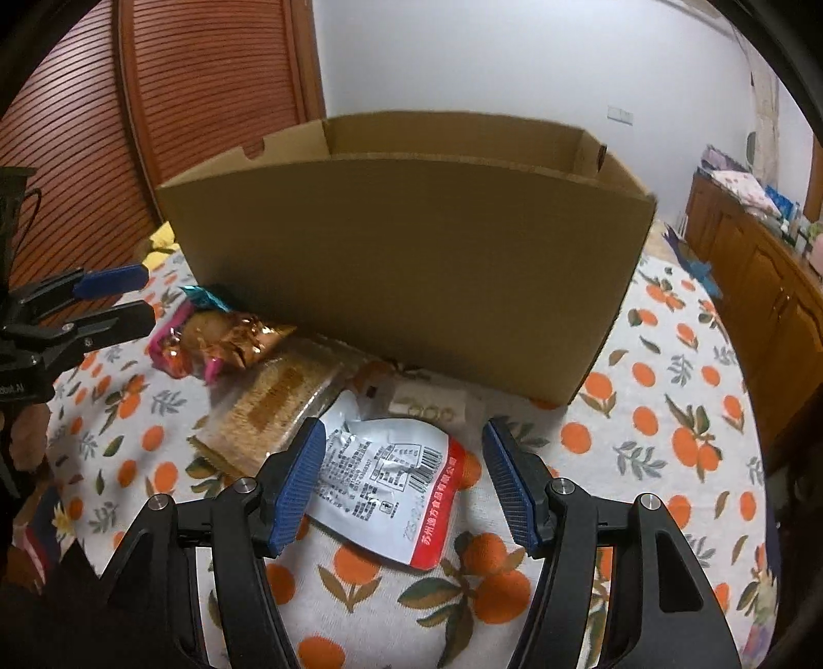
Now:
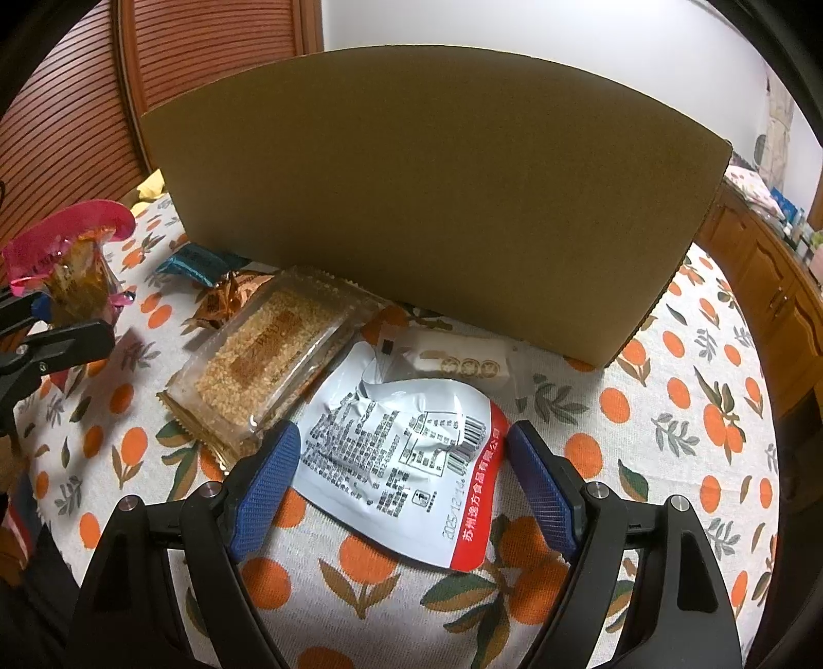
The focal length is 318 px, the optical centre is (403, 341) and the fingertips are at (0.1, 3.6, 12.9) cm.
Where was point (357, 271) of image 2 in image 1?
[346, 329]
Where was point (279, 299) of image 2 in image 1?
[283, 359]
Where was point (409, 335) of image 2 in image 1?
[390, 385]
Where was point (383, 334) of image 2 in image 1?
[370, 382]
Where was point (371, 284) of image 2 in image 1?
[358, 342]
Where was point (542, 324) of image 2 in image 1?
[503, 372]
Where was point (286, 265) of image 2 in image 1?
[289, 324]
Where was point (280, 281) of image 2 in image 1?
[283, 342]
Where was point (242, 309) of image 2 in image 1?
[253, 364]
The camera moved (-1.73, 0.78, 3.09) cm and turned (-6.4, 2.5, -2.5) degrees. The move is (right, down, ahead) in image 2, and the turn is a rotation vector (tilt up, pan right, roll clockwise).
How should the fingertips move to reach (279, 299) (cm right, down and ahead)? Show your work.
In image 1: (283, 359)
Lens distortion: too large to triangulate
Depth by eye: about 14.1 cm
Right of the camera: about -5.9 cm
Down from the camera: about -2.0 cm
From the fingertips = (right, down, depth) - fingertips = (-5.9, -2.0, 14.1) - (0.1, 3.6, 12.9) = (-6.0, -5.6, 1.2) cm
Between the fingers? no
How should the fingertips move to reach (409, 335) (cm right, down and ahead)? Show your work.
In image 1: (390, 385)
Lens distortion: small
With the camera's turn undone = (390, 385) rotated by (6.4, -2.5, 2.5) degrees = (375, 348)
Disparity in x = 375 - 409 = -34 px
Pixels from centre = 375 - 403 = -28 px
Depth = (focal length * move right - pixels from centre * move ahead) / disparity = (318 * (-1.73) - (-28) * 3.09) / (-34) = (-550.14 - (-86.52)) / (-34) = -463.62 / (-34) = 13.6 cm
Right of the camera = (x - centre x) * depth / focal length = (409 - 403) * 13.6 / 318 = 0.3 cm
Down from the camera = (y - centre y) * depth / focal length = (335 - 341) * 13.6 / 318 = -0.3 cm
From the fingertips = (right, down, depth) - fingertips = (0.3, -0.3, 13.6) - (0.1, 3.6, 12.9) = (0.2, -3.9, 0.7) cm
Between the fingers? no
